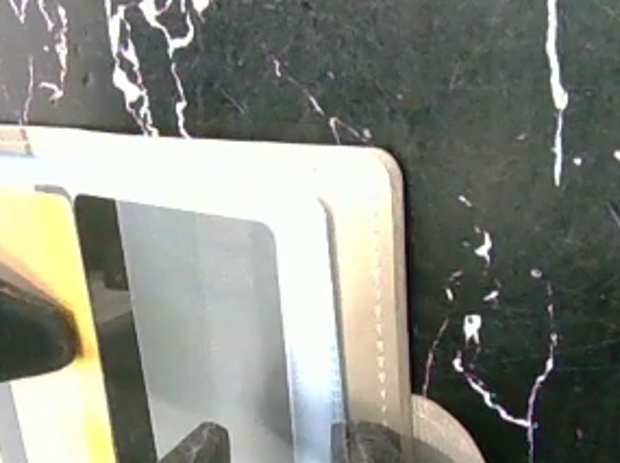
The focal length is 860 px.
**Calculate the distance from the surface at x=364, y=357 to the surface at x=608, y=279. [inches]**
around 1.7 in

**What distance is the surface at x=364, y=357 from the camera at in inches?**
around 5.6 in

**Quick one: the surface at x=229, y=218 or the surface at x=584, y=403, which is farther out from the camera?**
the surface at x=229, y=218

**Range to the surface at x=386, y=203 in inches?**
around 5.2 in

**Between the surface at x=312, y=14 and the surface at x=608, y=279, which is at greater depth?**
the surface at x=312, y=14

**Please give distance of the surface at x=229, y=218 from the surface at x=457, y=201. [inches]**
around 1.7 in

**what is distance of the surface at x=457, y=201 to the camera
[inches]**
around 5.0 in

